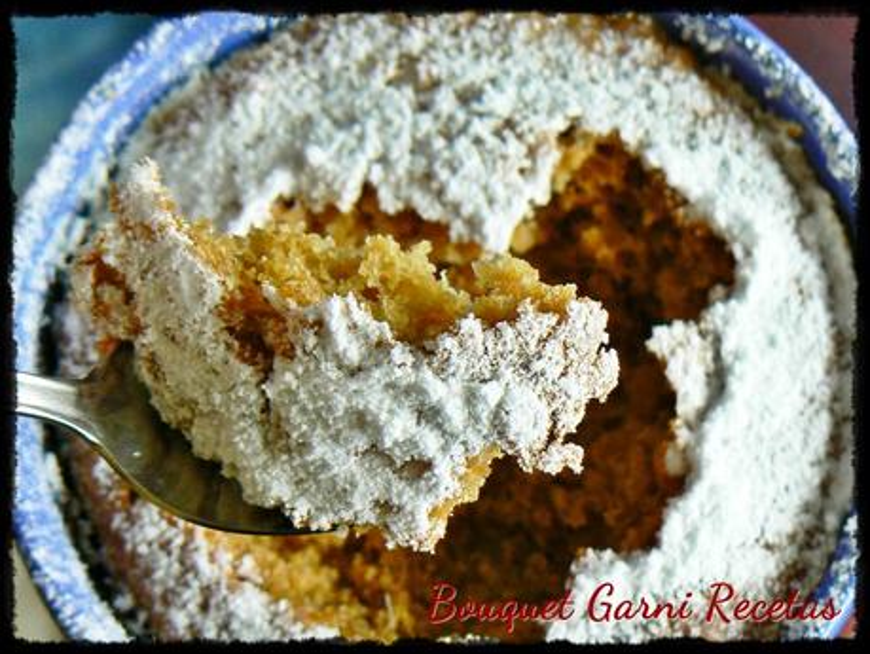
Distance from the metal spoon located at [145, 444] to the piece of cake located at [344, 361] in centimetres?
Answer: around 2.9 cm
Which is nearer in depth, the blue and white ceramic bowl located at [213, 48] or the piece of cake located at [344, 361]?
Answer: the piece of cake
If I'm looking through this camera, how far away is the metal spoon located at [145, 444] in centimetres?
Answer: around 18.1 cm
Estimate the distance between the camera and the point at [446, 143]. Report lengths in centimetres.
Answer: around 19.6 cm
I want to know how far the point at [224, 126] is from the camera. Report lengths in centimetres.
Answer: around 20.0 cm
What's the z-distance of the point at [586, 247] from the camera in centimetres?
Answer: around 20.0 cm
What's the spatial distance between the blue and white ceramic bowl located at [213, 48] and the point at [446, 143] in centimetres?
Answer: around 2.9 cm
